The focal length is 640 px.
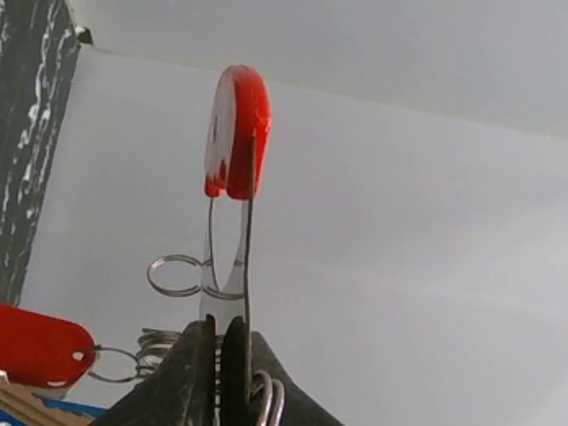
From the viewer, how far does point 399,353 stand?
0.76 metres

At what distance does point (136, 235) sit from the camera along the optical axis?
76.9 centimetres

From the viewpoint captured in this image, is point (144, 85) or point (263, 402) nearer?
point (263, 402)

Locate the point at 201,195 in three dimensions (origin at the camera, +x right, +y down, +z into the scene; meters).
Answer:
(-0.104, -0.022, 0.797)

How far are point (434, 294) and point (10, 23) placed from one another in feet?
1.81

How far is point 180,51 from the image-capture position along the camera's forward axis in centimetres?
82.7

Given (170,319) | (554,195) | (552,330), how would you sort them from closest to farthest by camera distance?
1. (170,319)
2. (552,330)
3. (554,195)

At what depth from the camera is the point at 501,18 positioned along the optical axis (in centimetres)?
69.6

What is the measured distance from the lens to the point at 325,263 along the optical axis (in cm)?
78.6

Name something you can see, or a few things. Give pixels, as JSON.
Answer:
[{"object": "red-headed key", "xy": [10, 340]}]

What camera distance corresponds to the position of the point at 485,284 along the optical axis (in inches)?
31.52

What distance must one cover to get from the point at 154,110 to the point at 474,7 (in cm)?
39.7

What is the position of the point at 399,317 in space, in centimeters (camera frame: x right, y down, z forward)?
(13.7, 12.6, 77.4)

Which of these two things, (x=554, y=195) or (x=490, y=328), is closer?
(x=490, y=328)

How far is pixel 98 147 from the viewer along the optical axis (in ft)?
2.63

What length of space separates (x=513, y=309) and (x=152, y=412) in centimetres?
76.9

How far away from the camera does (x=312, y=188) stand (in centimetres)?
81.8

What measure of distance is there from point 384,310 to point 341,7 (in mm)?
349
